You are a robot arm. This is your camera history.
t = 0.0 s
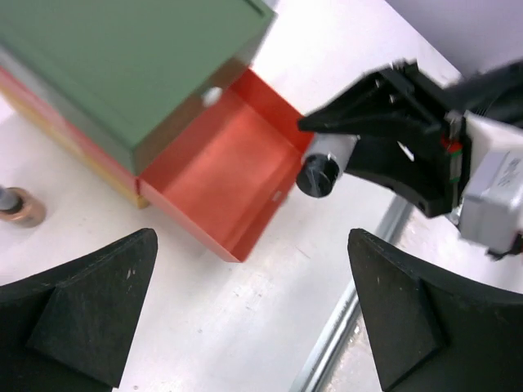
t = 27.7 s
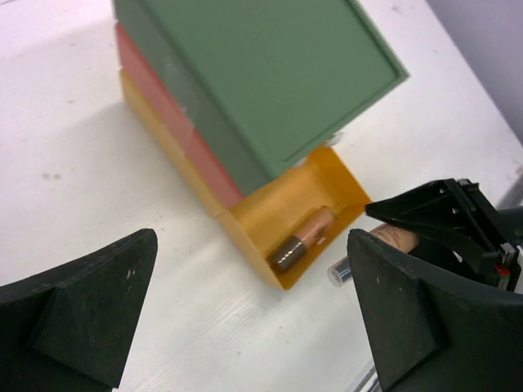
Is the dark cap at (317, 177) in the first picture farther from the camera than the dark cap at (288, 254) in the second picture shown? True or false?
False
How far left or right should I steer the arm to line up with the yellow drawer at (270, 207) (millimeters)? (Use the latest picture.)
Right 15 millimetres
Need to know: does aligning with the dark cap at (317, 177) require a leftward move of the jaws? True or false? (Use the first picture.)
False
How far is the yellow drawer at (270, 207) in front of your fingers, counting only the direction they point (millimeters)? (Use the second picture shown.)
Approximately 201 millimetres
